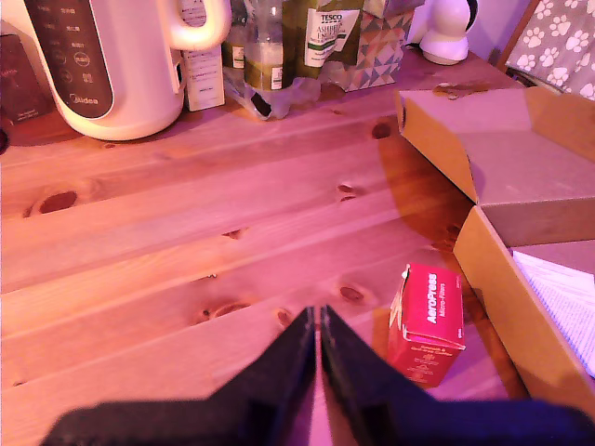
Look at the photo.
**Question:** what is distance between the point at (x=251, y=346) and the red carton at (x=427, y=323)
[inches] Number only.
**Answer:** 5.6

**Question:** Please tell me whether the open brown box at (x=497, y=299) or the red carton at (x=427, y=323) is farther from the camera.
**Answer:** open brown box

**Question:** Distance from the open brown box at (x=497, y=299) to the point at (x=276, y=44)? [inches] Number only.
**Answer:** 14.7

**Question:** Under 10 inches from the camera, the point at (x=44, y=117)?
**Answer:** nope

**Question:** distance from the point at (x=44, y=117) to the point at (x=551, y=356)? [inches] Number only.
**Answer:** 23.9

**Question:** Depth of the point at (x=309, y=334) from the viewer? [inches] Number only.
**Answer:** 4.2

